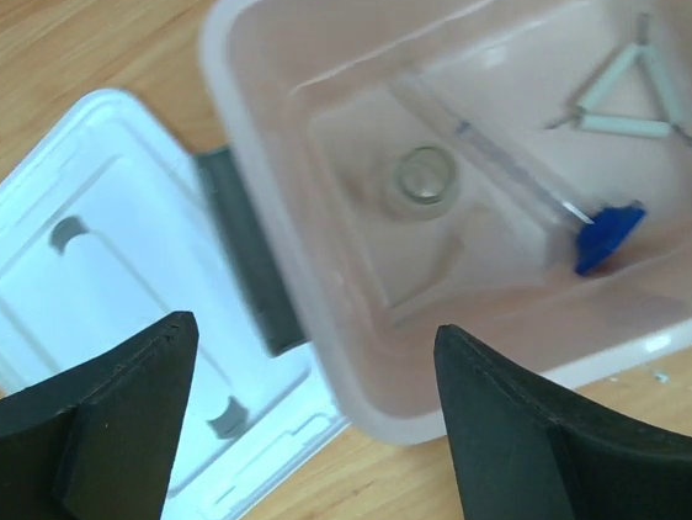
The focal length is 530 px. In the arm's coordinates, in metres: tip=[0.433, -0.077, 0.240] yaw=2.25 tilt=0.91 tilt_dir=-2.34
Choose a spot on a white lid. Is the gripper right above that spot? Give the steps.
White lid: pixel (83, 254)
Going straight down, the gripper lands at: (346, 309)
Gap right in the picture: about -0.209 m
Gap up in the picture: about 0.027 m
Picture right, in the arm's axes = (cos(yaw), sin(yaw)) = (cos(2.25), sin(2.25)) = (-0.628, 0.778)
Picture up, in the arm's axes = (-sin(yaw), cos(yaw)) = (-0.778, -0.628)
Move = gap right * picture right + gap up * picture up = -0.209 * (-0.628, 0.778) + 0.027 * (-0.778, -0.628) = (0.110, -0.180) m
Goal = tip + move = (0.433, -0.077) + (0.110, -0.180) = (0.543, -0.257) m
Distance to move = sqrt(0.110^2 + (-0.180)^2) = 0.211 m
Lined up (within 0.02 m)? 0.211 >= 0.02, so no
